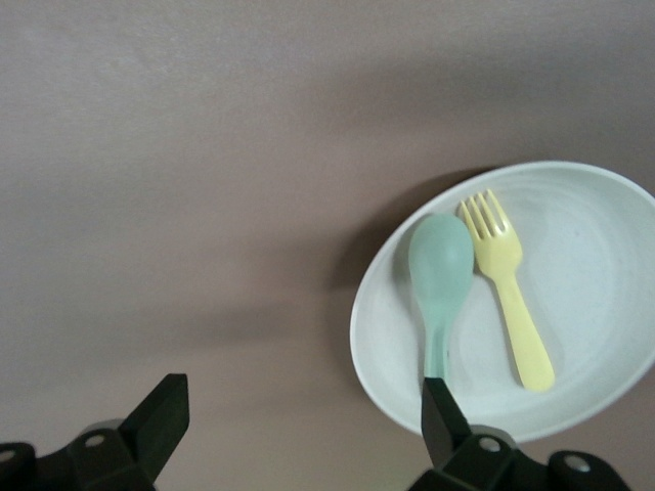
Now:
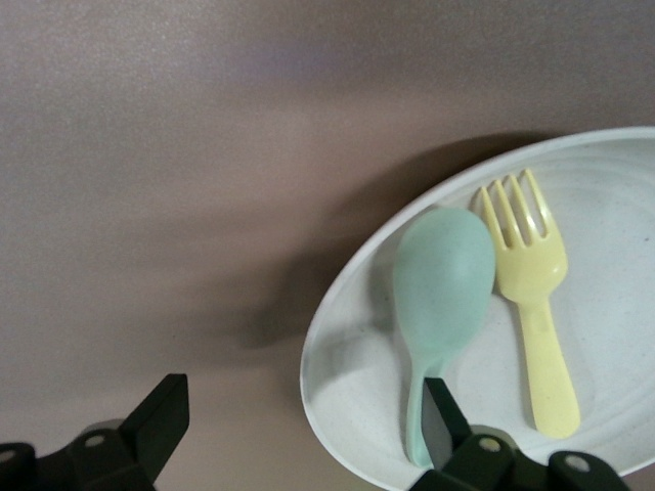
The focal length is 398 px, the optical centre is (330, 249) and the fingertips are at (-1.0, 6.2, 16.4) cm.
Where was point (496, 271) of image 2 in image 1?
[475, 256]
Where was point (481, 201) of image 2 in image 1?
[462, 210]
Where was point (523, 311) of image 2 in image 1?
[498, 285]
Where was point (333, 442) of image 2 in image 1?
[372, 389]
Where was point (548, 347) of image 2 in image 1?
[520, 314]
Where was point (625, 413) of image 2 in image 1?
[587, 369]
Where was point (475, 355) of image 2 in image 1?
[469, 323]
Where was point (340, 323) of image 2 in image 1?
[373, 297]
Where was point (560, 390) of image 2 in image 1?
[534, 349]
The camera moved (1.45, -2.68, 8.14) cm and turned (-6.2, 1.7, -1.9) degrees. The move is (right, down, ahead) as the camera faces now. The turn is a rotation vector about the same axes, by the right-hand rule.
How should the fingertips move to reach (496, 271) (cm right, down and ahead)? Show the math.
Match in image 1: (475, 256)
Lens distortion: small
With the camera's turn undone = (475, 256) rotated by (6.2, -1.7, 1.9) degrees = (463, 218)
Parallax in y = 218 - 271 = -53 px
Pixels from centre = 218 - 249 = -31 px
Depth = (focal length · move down - pixels from centre · move ahead) / parallax = (398 · (-2.68) - (-31) · 8.14) / (-53) = (-1066.64 - (-252.34)) / (-53) = -814.3 / (-53) = 15.4 cm
Right of the camera = (x - centre x) · depth / focal length = (496 - 330) · 15.4 / 398 = 6.4 cm
Down from the camera = (y - centre y) · depth / focal length = (271 - 249) · 15.4 / 398 = 0.9 cm
Offset = (right, down, depth) - fingertips = (6.4, 0.9, 15.4) - (-1.0, 6.2, 16.4) = (7.4, -5.3, -1.0) cm
Would the fingertips close on that exact spot? no
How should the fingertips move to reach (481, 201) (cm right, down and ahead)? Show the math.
Match in image 1: (462, 210)
Lens distortion: small
With the camera's turn undone = (462, 210) rotated by (6.2, -1.7, 1.9) degrees = (453, 171)
Parallax in y = 171 - 201 = -30 px
Pixels from centre = 171 - 249 = -78 px
Depth = (focal length · move down - pixels from centre · move ahead) / parallax = (398 · (-2.68) - (-78) · 8.14) / (-30) = (-1066.64 - (-634.92)) / (-30) = -431.72 / (-30) = 14.4 cm
Right of the camera = (x - centre x) · depth / focal length = (481 - 330) · 14.4 / 398 = 5.5 cm
Down from the camera = (y - centre y) · depth / focal length = (201 - 249) · 14.4 / 398 = -1.7 cm
Offset = (right, down, depth) - fingertips = (5.5, -1.7, 14.4) - (-1.0, 6.2, 16.4) = (6.5, -7.9, -2.0) cm
Would the fingertips close on that exact spot? no
